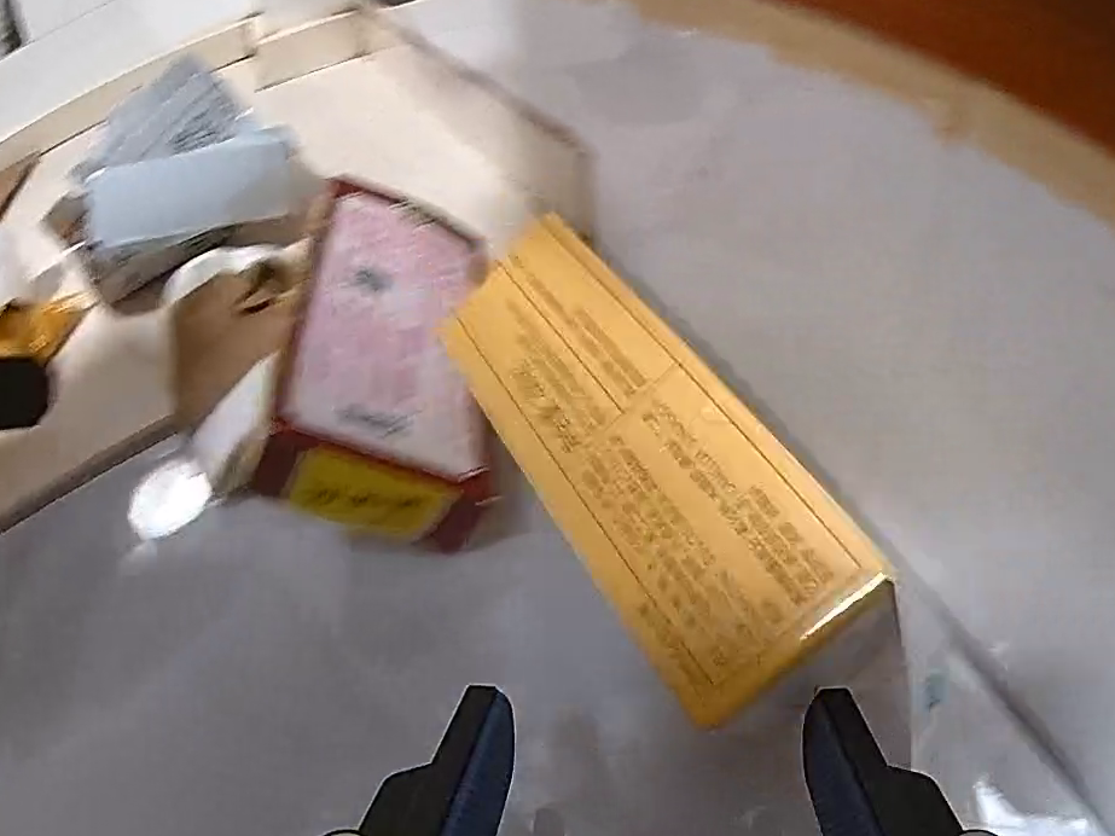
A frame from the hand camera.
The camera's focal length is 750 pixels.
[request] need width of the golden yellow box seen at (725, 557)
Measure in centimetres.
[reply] approx. 3.4 cm
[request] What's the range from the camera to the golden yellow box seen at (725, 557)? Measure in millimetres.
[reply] approx. 108 mm
